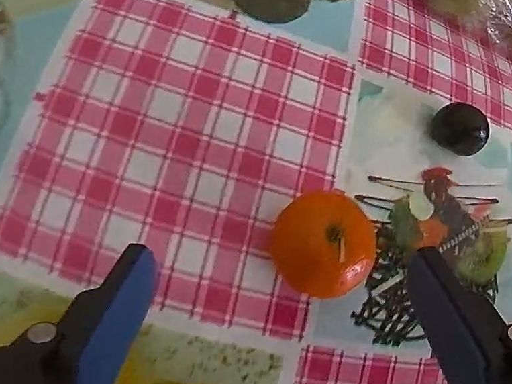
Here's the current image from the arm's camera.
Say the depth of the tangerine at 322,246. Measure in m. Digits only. 0.129
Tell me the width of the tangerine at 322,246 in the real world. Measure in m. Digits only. 0.035
